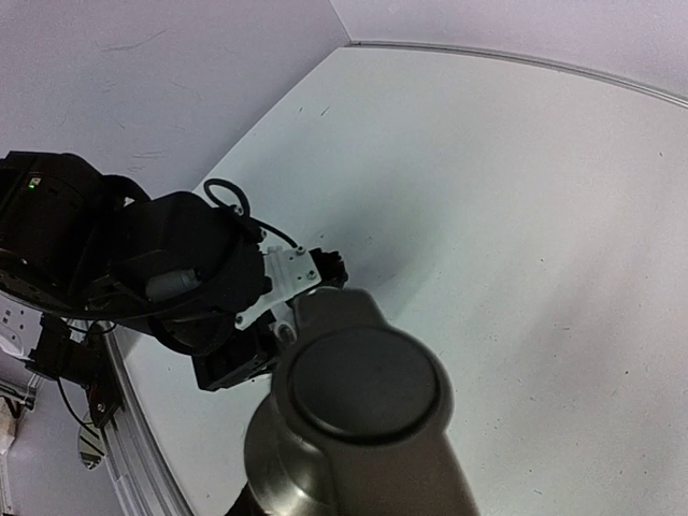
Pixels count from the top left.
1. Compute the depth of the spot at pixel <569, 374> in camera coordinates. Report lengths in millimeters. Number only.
237
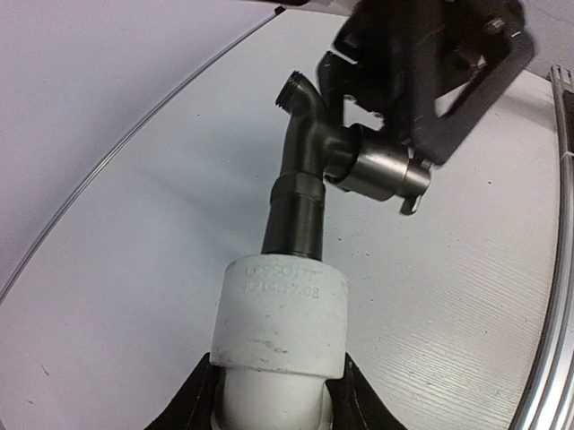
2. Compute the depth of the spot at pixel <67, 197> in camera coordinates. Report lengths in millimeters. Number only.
488
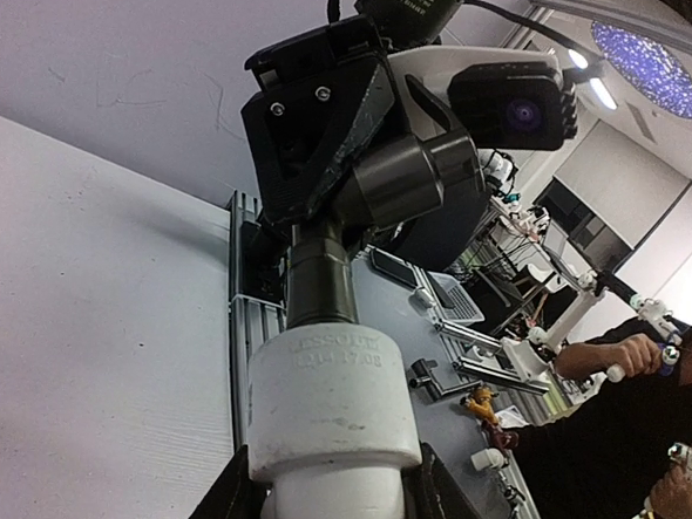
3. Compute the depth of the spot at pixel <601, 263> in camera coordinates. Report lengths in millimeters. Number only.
4572
